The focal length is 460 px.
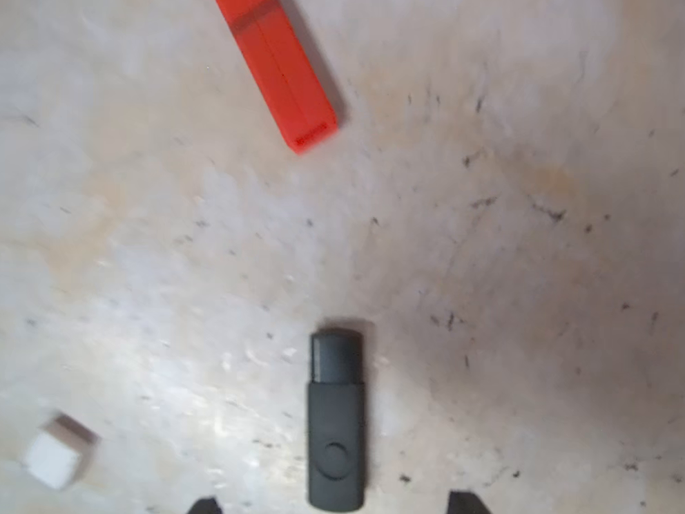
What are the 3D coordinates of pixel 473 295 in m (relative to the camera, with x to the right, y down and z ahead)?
(0.041, 0.011, 0.146)

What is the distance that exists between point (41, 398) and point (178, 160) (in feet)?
0.32

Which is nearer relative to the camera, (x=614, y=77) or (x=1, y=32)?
(x=614, y=77)

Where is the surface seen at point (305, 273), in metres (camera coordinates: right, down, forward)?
(-0.012, 0.005, 0.152)

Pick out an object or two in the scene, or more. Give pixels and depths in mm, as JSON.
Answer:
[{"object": "black swivel usb drive", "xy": [337, 421], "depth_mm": 145}, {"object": "red drive", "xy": [271, 51], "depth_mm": 141}]

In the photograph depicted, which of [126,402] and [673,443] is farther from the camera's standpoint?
[126,402]

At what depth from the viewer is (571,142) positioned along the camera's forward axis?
0.460ft

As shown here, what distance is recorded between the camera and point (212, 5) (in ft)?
0.49

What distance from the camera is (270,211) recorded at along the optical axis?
5.98 inches

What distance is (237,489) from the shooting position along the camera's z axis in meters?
0.16

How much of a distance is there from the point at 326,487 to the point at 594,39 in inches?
5.88

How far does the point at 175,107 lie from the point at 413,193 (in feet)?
0.27

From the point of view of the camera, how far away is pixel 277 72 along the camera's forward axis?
0.14 m

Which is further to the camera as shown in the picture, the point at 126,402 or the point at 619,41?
the point at 126,402

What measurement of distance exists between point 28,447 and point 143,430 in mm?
47

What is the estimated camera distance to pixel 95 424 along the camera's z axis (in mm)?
165

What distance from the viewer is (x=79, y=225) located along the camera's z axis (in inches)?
6.30

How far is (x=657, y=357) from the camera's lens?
0.464ft
